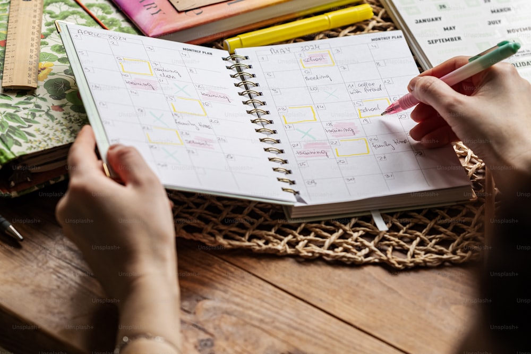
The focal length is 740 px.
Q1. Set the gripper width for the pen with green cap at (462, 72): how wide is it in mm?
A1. approximately 10 mm

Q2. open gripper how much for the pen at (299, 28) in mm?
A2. approximately 14 mm

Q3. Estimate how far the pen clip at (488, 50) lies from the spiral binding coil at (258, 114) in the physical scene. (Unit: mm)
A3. approximately 189 mm

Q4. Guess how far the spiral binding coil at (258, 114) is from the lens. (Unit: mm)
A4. approximately 609 mm

